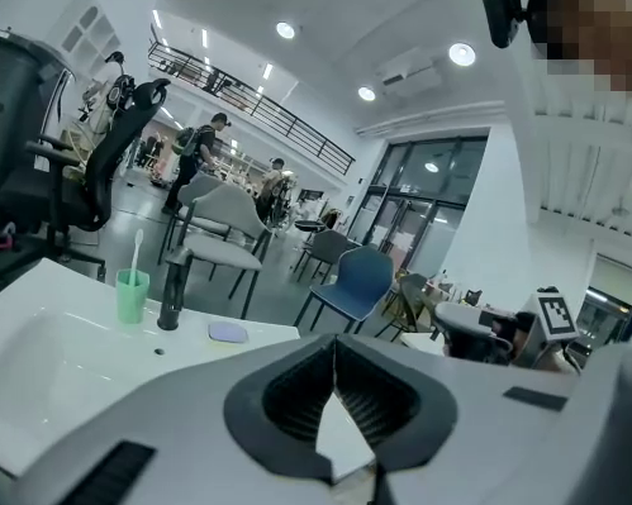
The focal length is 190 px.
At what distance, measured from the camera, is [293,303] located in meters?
1.874

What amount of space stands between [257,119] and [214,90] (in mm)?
1518

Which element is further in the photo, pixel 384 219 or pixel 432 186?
pixel 384 219

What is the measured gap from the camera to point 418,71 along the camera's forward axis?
293.3 centimetres

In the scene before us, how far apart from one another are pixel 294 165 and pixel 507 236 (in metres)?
5.740

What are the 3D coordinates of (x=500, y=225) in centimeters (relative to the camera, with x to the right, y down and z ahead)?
(302.2, -39.8, 229.8)

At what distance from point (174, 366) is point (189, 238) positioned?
0.852 meters

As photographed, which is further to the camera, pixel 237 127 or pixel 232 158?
pixel 232 158

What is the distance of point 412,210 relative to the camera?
14.078 ft

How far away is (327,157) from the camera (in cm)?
593.7

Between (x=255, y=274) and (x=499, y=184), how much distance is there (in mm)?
4061

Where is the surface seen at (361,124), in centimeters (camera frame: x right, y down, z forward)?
(157.5, -460.9, 587.9)

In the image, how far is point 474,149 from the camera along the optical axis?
319.8cm

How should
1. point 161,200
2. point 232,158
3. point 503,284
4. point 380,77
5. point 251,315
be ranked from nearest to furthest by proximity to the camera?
point 251,315, point 503,284, point 161,200, point 380,77, point 232,158

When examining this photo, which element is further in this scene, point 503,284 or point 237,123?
point 237,123

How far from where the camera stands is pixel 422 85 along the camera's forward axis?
3.297 m

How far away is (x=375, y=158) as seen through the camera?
5.457 m

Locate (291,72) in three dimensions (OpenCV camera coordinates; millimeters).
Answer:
(-856, -5414, 4403)

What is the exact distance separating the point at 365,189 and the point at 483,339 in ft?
19.816

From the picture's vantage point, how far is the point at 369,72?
12.407 ft

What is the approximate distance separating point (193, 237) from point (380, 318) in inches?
96.14

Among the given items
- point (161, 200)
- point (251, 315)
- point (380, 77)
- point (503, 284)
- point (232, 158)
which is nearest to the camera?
point (251, 315)

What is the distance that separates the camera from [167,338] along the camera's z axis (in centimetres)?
32.5
